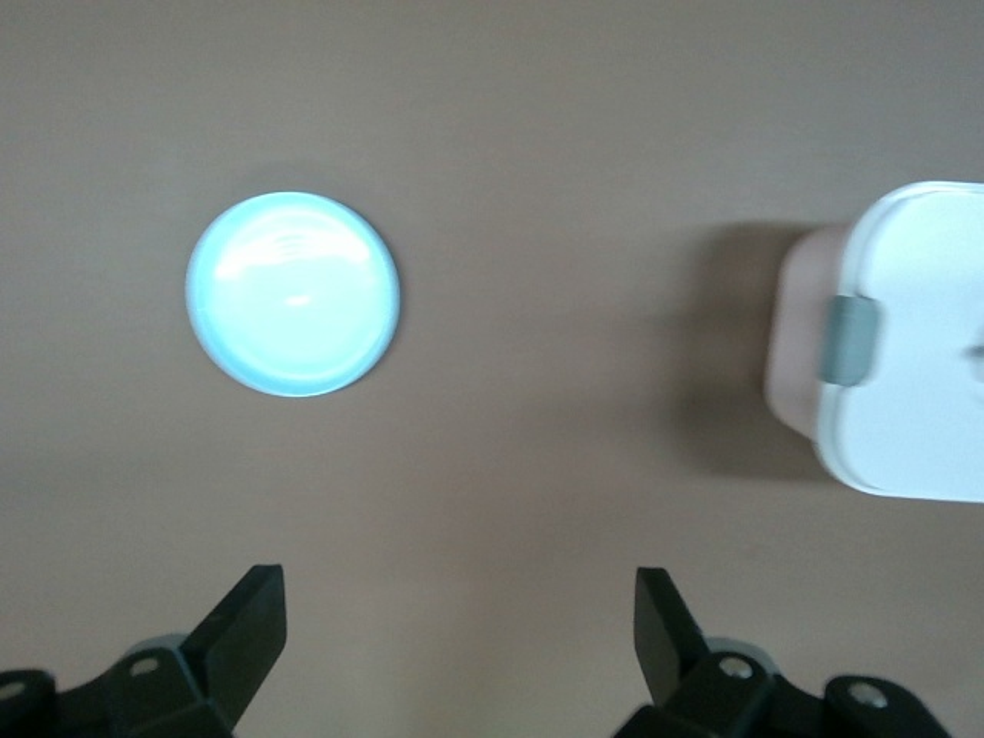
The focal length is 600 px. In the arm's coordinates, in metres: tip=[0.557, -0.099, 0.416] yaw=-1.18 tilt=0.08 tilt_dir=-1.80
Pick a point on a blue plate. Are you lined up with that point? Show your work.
Blue plate: pixel (294, 294)
Spot straight below the gripper: (458, 382)
Error right in the picture ≈ -0.150 m
Error up in the picture ≈ 0.089 m
Picture right, in the arm's axes = (cos(yaw), sin(yaw)) = (cos(-1.18), sin(-1.18)) = (0.381, -0.925)
Picture up, in the arm's axes = (-sin(yaw), cos(yaw)) = (0.925, 0.381)
Move = error right × picture right + error up × picture up = -0.150 × (0.381, -0.925) + 0.089 × (0.925, 0.381) = (0.025, 0.173) m
New position = tip + move = (0.557, -0.099) + (0.025, 0.173) = (0.582, 0.074) m
Length of the move = √(0.025² + 0.173²) = 0.175 m
Lined up (within 0.02 m)? 0.175 ≥ 0.02, so no
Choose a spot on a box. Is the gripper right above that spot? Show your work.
Box: pixel (909, 385)
Spot straight below the gripper: (458, 382)
Error right in the picture ≈ 0.337 m
Error up in the picture ≈ 0.010 m
Picture right, in the arm's axes = (cos(yaw), sin(yaw)) = (cos(-1.18), sin(-1.18)) = (0.381, -0.925)
Picture up, in the arm's axes = (-sin(yaw), cos(yaw)) = (0.925, 0.381)
Move = error right × picture right + error up × picture up = 0.337 × (0.381, -0.925) + 0.010 × (0.925, 0.381) = (0.138, -0.308) m
New position = tip + move = (0.557, -0.099) + (0.138, -0.308) = (0.695, -0.407) m
Length of the move = √(0.138² + (-0.308)²) = 0.338 m
Lined up (within 0.02 m)? 0.338 ≥ 0.02, so no
